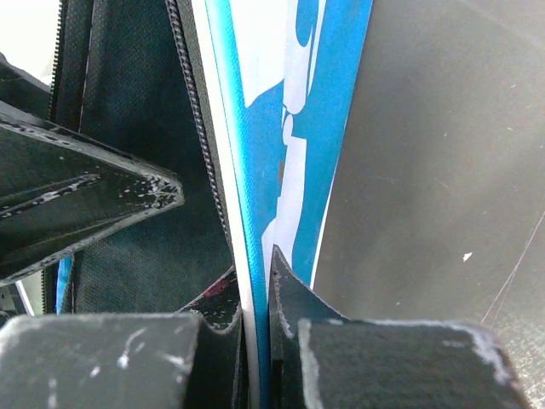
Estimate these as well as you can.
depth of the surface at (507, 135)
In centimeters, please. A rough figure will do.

Approx. 20 centimeters.

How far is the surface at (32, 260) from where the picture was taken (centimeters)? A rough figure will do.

Approx. 13 centimeters.

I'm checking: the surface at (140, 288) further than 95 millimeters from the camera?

Yes.

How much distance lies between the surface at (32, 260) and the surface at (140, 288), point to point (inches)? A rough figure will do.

Approx. 3 inches.

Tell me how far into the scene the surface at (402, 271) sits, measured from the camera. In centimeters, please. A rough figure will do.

Approx. 22 centimeters.

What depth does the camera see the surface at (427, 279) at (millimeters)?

Approx. 211 millimeters.

